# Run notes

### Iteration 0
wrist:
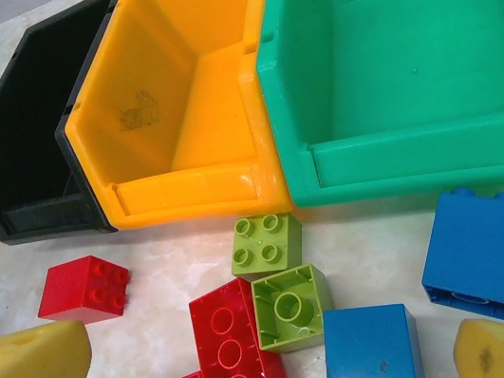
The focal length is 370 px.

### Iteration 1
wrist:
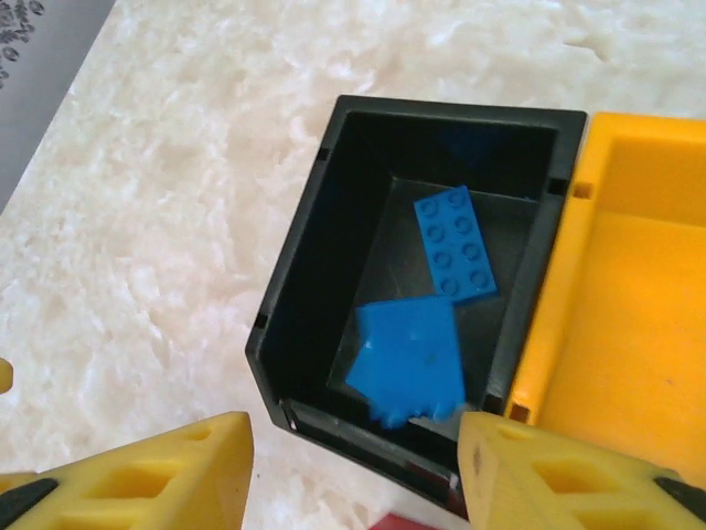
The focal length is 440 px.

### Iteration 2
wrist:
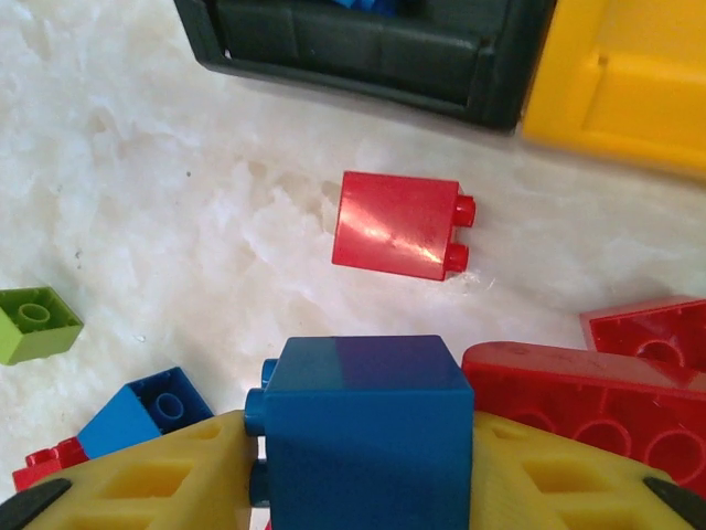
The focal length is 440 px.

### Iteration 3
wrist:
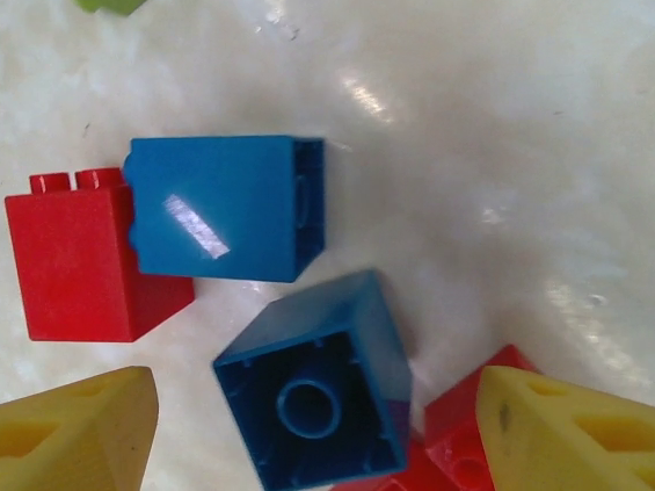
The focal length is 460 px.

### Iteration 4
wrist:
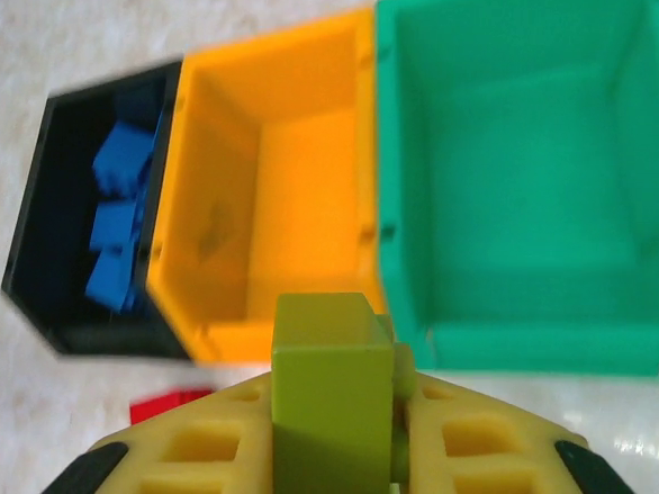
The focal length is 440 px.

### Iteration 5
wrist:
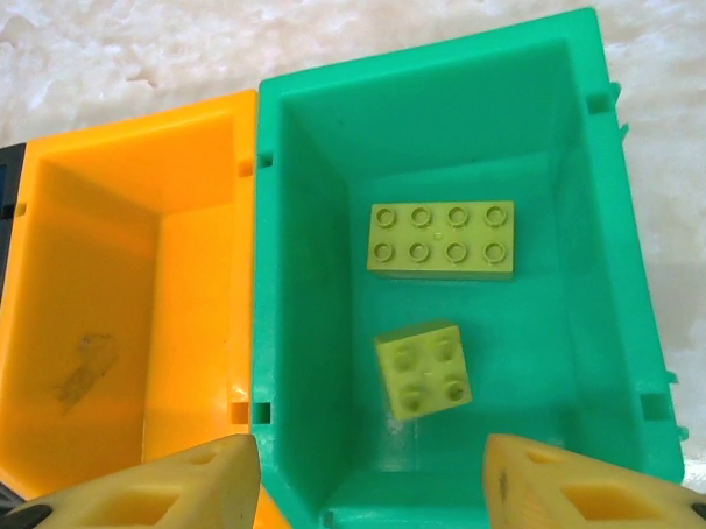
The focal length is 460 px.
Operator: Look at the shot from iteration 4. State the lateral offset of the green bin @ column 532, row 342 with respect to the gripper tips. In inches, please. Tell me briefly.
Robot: For the green bin @ column 532, row 342: 3.4 inches right.
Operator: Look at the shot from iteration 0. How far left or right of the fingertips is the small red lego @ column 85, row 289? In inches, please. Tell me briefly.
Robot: Should be 4.3 inches left.
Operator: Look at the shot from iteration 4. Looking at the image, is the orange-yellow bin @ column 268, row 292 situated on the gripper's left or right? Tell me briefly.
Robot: Left!
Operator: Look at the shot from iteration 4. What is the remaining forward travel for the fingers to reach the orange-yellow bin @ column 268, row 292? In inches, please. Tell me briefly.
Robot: 6.7 inches in the pointing direction.
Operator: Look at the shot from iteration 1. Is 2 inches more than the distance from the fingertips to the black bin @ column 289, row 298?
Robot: No
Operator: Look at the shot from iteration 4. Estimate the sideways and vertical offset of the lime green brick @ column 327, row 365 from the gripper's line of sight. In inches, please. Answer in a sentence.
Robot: Go 0.0 inches left and 1.0 inches up.
